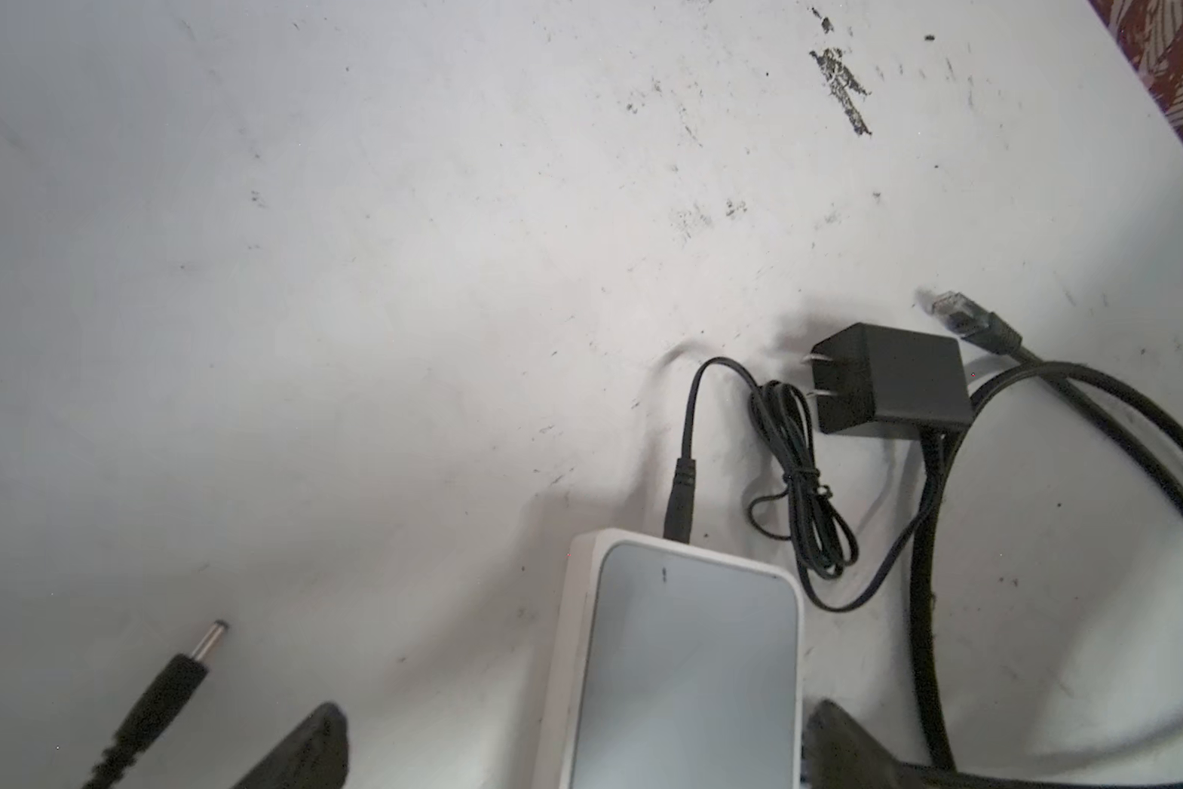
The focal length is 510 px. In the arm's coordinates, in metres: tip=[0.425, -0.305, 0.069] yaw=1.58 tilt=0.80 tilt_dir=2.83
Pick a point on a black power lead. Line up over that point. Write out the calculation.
Black power lead: at (162, 701)
Where the gripper would land: (509, 682)
Offset right in the picture ≈ -0.079 m
Offset up in the picture ≈ 0.002 m
Picture right, in the arm's axes = (cos(yaw), sin(yaw)) = (cos(1.58), sin(1.58)) = (-0.009, 1.000)
Picture up, in the arm's axes = (-sin(yaw), cos(yaw)) = (-1.000, -0.009)
Move = offset right × picture right + offset up × picture up = -0.079 × (-0.009, 1.000) + 0.002 × (-1.000, -0.009) = (-0.001, -0.079) m
Goal = tip + move = (0.425, -0.305) + (-0.001, -0.079) = (0.424, -0.384) m
Length of the move = √((-0.001)² + (-0.079)²) = 0.079 m
Lined up to begin with (within 0.02 m)? 0.079 ≥ 0.02, so no
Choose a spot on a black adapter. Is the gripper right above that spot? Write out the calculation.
Black adapter: at (890, 384)
Where the gripper would land: (509, 682)
Offset right in the picture ≈ 0.129 m
Offset up in the picture ≈ 0.088 m
Picture right, in the arm's axes = (cos(yaw), sin(yaw)) = (cos(1.58), sin(1.58)) = (-0.009, 1.000)
Picture up, in the arm's axes = (-sin(yaw), cos(yaw)) = (-1.000, -0.009)
Move = offset right × picture right + offset up × picture up = 0.129 × (-0.009, 1.000) + 0.088 × (-1.000, -0.009) = (-0.089, 0.128) m
Goal = tip + move = (0.425, -0.305) + (-0.089, 0.128) = (0.336, -0.177) m
Length of the move = √((-0.089)² + 0.128²) = 0.156 m
Lined up (within 0.02 m)? 0.156 ≥ 0.02, so no
